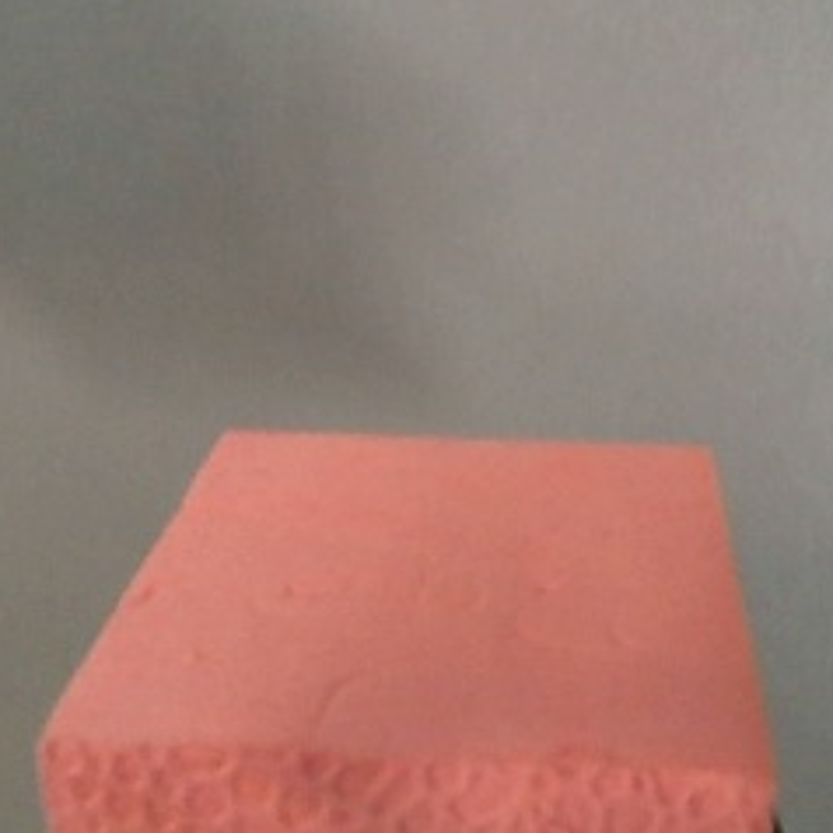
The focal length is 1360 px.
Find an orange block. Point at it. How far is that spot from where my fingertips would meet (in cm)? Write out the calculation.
Where the fingertips would meet: at (443, 832), depth: about 16.4 cm
Orange block: at (404, 757), depth: about 10.7 cm
Forward = object depth - fingertip depth = 10.7 - 16.4 = -5.7 cm
Right of the fingertips: about 0.0 cm
Down from the fingertips: about -2.8 cm
Distance = sqrt(forward^2 + right^2 + down^2) = sqrt((-5.7)^2 + 0.0^2 + (-2.8)^2) = 6.4 cm
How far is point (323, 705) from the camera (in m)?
0.11
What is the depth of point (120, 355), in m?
0.29
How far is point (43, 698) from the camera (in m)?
0.31
